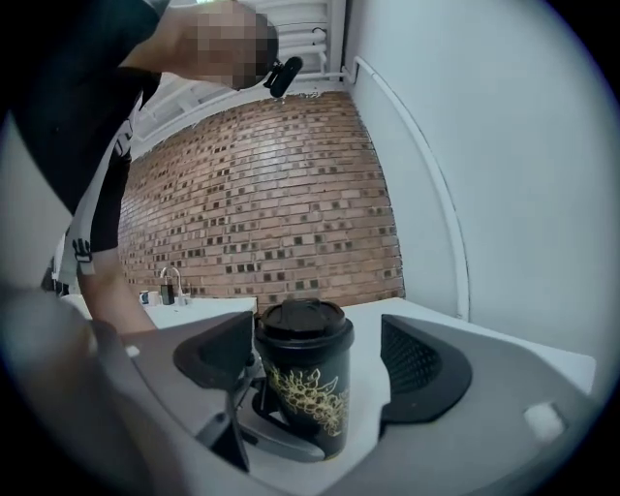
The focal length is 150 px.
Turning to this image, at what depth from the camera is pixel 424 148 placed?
0.423 meters

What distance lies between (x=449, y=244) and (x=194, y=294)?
4.339 ft

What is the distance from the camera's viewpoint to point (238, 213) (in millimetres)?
806

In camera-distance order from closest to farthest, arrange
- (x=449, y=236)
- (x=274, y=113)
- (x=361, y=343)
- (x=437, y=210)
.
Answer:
(x=361, y=343), (x=449, y=236), (x=437, y=210), (x=274, y=113)

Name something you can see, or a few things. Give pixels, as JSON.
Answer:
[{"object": "bottle", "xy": [304, 387]}]

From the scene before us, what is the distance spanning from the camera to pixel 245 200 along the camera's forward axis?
816mm

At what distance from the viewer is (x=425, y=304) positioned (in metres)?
0.546

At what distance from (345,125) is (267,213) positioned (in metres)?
0.848

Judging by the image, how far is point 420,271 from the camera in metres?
0.587

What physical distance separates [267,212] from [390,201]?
28.37 inches

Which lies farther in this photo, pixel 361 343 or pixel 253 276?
pixel 253 276

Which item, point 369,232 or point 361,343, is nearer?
point 361,343

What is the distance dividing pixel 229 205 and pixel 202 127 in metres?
0.985

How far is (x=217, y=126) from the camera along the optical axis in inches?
36.13

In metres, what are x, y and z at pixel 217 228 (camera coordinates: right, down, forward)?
(-0.601, -0.101, 0.797)

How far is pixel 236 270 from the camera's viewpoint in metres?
0.764

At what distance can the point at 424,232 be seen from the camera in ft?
1.784

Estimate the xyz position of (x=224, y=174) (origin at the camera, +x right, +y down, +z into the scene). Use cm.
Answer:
(-61.8, -47.3, 84.4)
